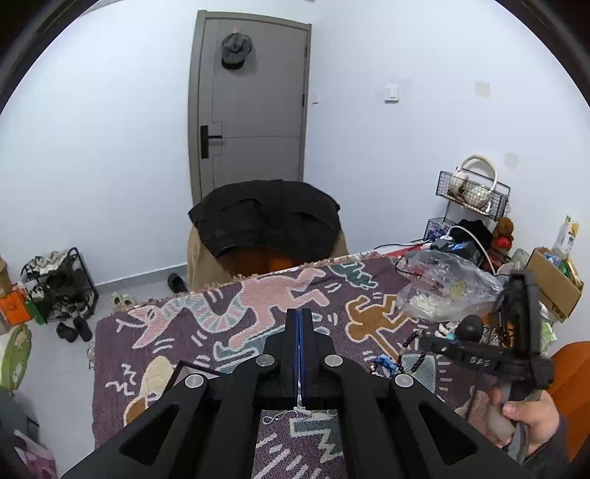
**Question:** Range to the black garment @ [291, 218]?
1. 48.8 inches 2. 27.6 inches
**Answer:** 2.

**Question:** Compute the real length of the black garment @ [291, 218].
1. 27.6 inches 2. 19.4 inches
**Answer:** 2.

